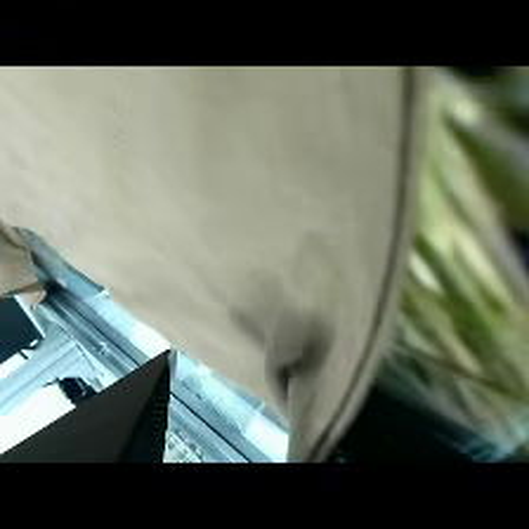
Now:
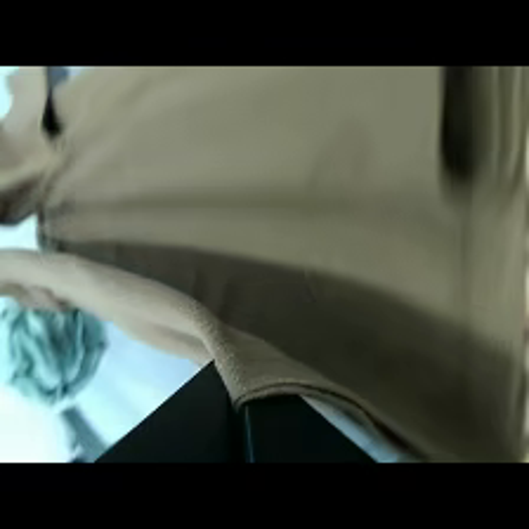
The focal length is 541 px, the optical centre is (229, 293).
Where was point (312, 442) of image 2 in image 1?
on the gripper
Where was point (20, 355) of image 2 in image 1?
out of view
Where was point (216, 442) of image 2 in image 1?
on the gripper
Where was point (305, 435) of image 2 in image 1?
on the gripper
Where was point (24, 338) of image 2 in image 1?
out of view
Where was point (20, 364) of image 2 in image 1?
out of view
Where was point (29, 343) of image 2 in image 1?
out of view
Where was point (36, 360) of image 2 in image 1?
out of view
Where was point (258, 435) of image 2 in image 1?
on the gripper
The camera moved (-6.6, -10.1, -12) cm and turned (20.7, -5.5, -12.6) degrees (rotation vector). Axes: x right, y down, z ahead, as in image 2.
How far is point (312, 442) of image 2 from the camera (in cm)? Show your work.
Same point in image 1: it moves with the camera, so can't triangulate
Depth by eye ~ 13.0 cm
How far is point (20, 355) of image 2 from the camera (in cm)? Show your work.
Same point in image 1: out of view, so can't triangulate
Depth by eye ~ 85.0 cm
